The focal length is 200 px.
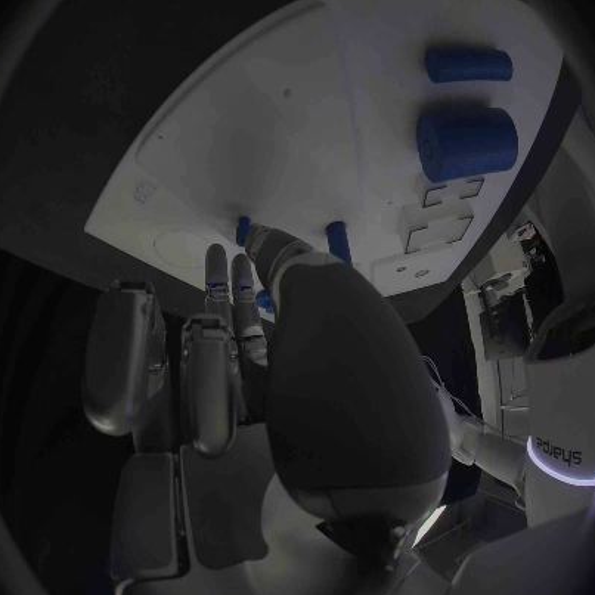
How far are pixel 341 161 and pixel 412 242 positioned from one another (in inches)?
4.37

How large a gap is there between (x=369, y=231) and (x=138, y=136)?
0.650 feet

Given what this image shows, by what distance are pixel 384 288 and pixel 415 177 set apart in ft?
0.691

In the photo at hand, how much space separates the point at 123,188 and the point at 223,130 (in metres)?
0.089

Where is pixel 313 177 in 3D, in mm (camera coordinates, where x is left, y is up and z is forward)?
(-11, 58, 112)

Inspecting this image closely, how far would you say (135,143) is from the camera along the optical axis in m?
0.077

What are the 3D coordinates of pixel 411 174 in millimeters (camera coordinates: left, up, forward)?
(-88, 75, 129)

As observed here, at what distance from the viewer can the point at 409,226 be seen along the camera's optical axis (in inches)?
6.17

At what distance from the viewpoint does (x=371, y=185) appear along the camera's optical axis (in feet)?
0.452

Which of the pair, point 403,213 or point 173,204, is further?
point 403,213

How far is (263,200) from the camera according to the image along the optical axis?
12.2 cm

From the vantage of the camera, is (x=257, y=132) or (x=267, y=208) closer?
(x=257, y=132)

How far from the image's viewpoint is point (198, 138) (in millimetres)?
78

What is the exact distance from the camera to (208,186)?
4.10 inches

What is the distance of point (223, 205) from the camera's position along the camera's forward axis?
120 millimetres

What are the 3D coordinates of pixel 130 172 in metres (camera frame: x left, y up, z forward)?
(0.107, 0.067, 0.090)

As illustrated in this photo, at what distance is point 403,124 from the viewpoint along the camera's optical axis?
0.309 feet

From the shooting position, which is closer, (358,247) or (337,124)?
(337,124)

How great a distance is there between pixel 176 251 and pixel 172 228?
0.034m

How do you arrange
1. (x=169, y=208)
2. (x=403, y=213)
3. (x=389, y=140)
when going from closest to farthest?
(x=389, y=140) < (x=169, y=208) < (x=403, y=213)

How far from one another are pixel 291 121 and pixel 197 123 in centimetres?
4.5

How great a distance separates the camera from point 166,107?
68 millimetres

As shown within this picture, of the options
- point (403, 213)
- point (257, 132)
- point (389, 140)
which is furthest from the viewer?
point (403, 213)
